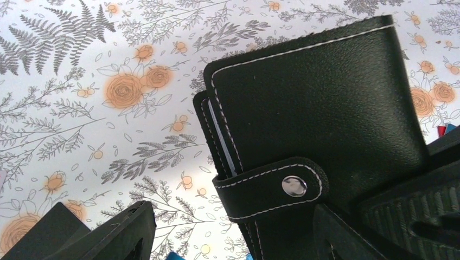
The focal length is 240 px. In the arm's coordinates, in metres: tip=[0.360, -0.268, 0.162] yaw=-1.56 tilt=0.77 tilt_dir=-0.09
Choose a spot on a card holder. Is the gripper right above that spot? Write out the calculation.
Card holder: at (304, 105)
Where the gripper would land: (234, 213)
Offset right in the image ≈ 0.021 m
Offset up in the image ≈ 0.036 m
Image right, in the arm's axes = (cos(yaw), sin(yaw)) = (cos(-1.56), sin(-1.56)) = (0.011, -1.000)
Image up, in the arm's axes = (-sin(yaw), cos(yaw)) = (1.000, 0.011)
Move = offset right × image right + offset up × image up = 0.021 × (0.011, -1.000) + 0.036 × (1.000, 0.011) = (0.036, -0.021) m
Target = tip + move = (0.360, -0.268) + (0.036, -0.021) = (0.396, -0.289) m
Length of the move = √(0.036² + (-0.021)²) = 0.042 m
Lined up (within 0.02 m)? 0.042 ≥ 0.02, so no
